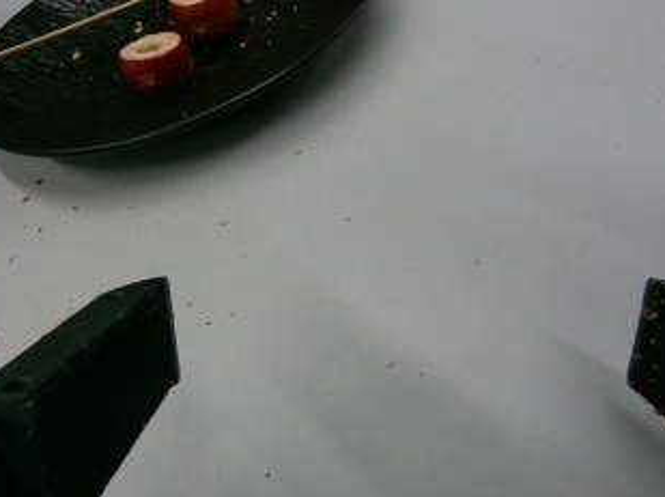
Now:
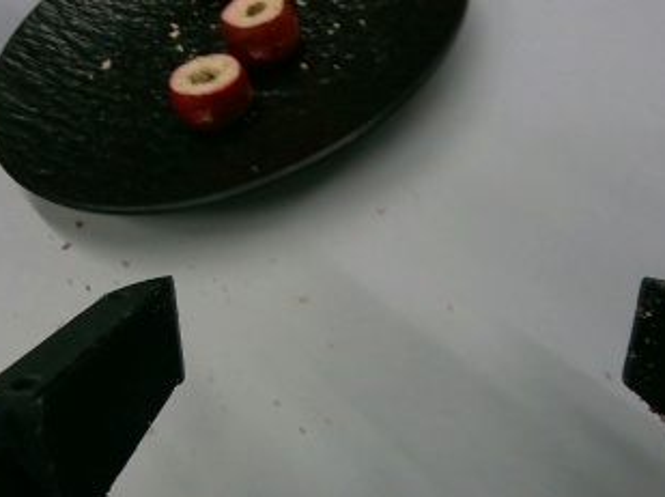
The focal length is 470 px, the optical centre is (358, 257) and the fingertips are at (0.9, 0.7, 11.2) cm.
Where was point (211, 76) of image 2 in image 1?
[155, 47]
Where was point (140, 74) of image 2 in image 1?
[106, 61]
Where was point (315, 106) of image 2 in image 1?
[247, 72]
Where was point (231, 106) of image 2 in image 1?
[172, 72]
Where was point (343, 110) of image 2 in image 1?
[267, 69]
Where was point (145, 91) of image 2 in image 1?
[107, 74]
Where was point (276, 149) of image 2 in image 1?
[206, 100]
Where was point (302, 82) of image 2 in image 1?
[240, 57]
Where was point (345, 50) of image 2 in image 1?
[279, 30]
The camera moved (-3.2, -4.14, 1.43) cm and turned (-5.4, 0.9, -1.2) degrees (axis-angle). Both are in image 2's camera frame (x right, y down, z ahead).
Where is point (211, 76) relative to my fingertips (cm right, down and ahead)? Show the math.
In image 1: (155, 47)
Lens distortion: small
With the camera's turn undone = (155, 47) rotated by (5.4, -0.9, 1.2) degrees = (141, -15)
Shift in y = -15 − 76 = -91 px
Pixels from centre = -15 − 257 = -272 px
Depth = (focal length × move down − pixels from centre × move ahead) ÷ shift = (470 × (-4.14) − (-272) × 1.43) ÷ (-91) = (-1945.8 − (-388.96)) ÷ (-91) = -1556.84 ÷ (-91) = 17.1 cm
Right of the camera = (x − centre x) × depth ÷ focal length = (211 − 358) × 17.1 ÷ 470 = -5.3 cm
Down from the camera = (y − centre y) × depth ÷ focal length = (76 − 257) × 17.1 ÷ 470 = -6.6 cm
Offset = (right, down, depth) − fingertips = (-5.3, -6.6, 17.1) − (0.9, 0.7, 11.2) = (-6.2, -7.3, 5.9) cm
If I closed now, would that point be between the fingertips? no
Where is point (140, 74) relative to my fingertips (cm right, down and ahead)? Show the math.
In image 1: (106, 61)
Lens distortion: small
With the camera's turn undone = (106, 61) rotated by (5.4, -0.9, 1.2) degrees = (89, -1)
Shift in y = -1 − 74 = -75 px
Pixels from centre = -1 − 257 = -258 px
Depth = (focal length × move down − pixels from centre × move ahead) ÷ shift = (470 × (-4.14) − (-258) × 1.43) ÷ (-75) = (-1945.8 − (-368.94)) ÷ (-75) = -1576.86 ÷ (-75) = 21.0 cm
Right of the camera = (x − centre x) × depth ÷ focal length = (140 − 358) × 21.0 ÷ 470 = -9.7 cm
Down from the camera = (y − centre y) × depth ÷ focal length = (74 − 257) × 21.0 ÷ 470 = -8.2 cm
Offset = (right, down, depth) − fingertips = (-9.7, -8.2, 21.0) − (0.9, 0.7, 11.2) = (-10.6, -8.9, 9.8) cm
If I closed now, would that point be between the fingertips? no
